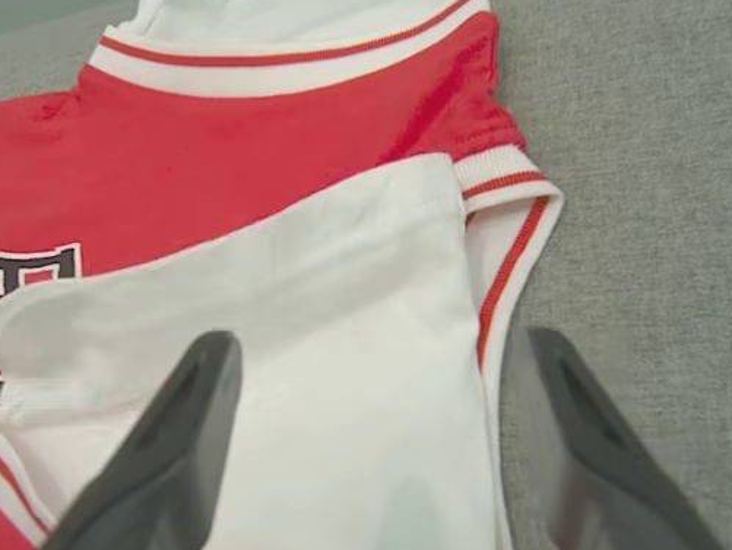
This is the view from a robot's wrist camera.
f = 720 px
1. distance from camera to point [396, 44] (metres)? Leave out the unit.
0.226
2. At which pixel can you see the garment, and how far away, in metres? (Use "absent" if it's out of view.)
[323, 411], 0.168 m
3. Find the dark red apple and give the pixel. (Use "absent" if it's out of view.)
absent
